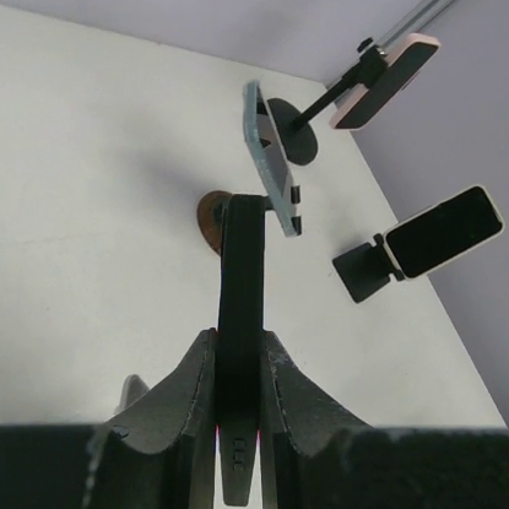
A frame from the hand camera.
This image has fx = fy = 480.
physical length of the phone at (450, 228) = 5.9 inches
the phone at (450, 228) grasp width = 2.9 inches
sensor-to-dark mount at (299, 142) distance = 28.1 inches
